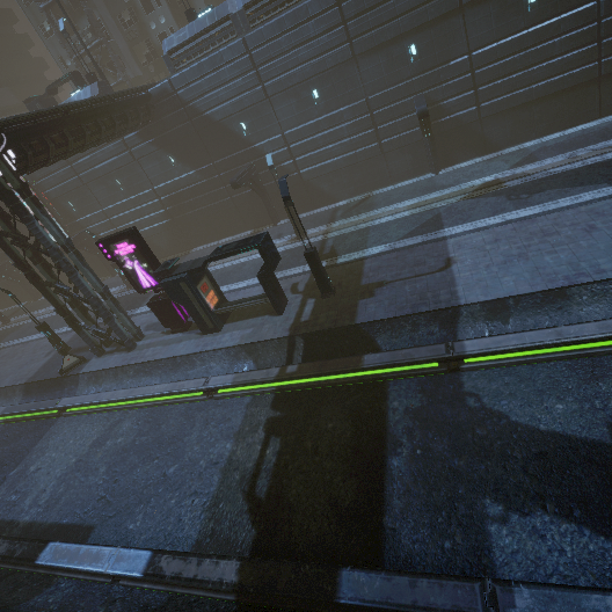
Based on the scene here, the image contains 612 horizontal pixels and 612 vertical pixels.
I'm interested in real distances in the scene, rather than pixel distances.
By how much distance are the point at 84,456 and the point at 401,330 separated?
1485cm

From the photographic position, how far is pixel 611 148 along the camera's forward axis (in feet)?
58.2

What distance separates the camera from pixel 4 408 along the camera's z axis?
873 inches

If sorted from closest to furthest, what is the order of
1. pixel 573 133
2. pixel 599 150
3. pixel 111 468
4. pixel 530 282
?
pixel 530 282, pixel 111 468, pixel 599 150, pixel 573 133

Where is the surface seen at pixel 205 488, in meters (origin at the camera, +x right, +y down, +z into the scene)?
(-3.36, 6.05, 12.74)

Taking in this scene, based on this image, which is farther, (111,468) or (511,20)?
(511,20)

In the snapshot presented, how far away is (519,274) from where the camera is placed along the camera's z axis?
43.8 feet

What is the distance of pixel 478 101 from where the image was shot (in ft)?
71.5

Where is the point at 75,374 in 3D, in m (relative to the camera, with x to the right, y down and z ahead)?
(-13.19, 3.87, 21.31)

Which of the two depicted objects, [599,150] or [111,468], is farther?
[599,150]

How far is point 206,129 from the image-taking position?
84.7 feet

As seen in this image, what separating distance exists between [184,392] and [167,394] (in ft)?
3.31

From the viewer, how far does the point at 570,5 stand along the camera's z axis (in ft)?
60.0

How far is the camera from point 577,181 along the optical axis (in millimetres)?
16659

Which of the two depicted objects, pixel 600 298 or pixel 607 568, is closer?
pixel 607 568

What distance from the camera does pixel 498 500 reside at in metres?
9.14

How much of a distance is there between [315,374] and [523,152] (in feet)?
60.6

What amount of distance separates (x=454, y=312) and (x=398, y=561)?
25.9 feet

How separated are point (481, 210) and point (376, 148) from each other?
9.37 m

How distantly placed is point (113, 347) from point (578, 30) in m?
30.9

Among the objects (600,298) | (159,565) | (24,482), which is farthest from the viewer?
(24,482)

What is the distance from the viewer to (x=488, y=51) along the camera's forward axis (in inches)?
783

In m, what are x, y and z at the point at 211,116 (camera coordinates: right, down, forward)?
(-6.60, -13.28, 24.99)
